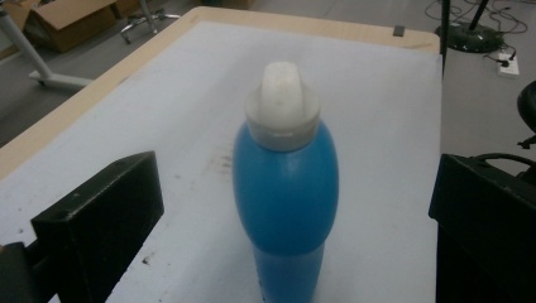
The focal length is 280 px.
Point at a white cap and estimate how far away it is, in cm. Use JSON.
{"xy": [283, 104], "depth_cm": 11.1}
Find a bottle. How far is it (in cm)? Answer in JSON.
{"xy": [285, 171], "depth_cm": 11.8}
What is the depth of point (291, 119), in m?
0.111
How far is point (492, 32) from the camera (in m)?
1.644
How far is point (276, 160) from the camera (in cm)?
11.9
